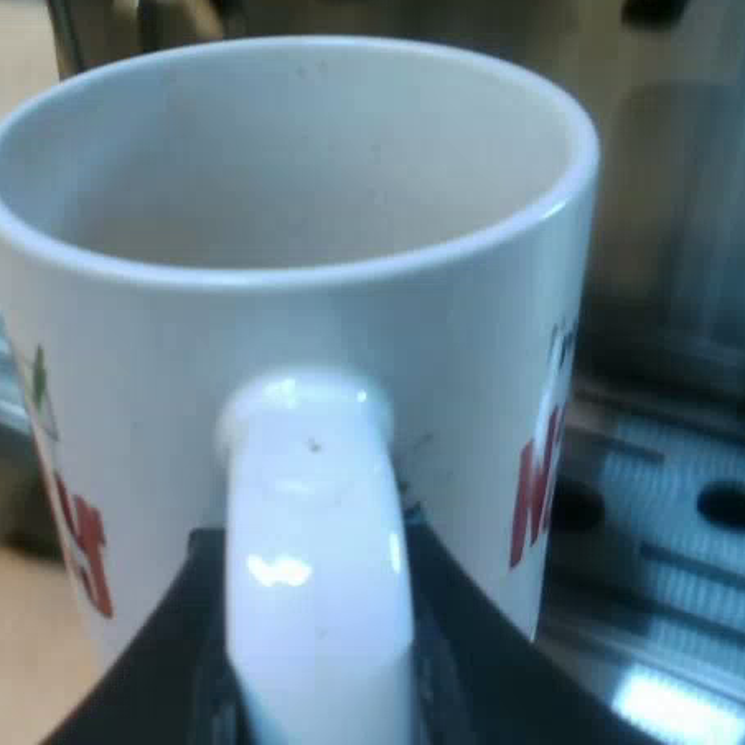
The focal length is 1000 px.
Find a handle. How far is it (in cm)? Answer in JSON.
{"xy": [318, 604], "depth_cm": 8.9}
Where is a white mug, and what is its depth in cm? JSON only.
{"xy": [323, 290], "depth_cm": 11.6}
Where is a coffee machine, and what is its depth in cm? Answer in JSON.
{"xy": [681, 576], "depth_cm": 23.3}
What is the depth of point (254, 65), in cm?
17.0
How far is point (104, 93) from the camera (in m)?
0.165
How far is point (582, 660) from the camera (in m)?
0.221
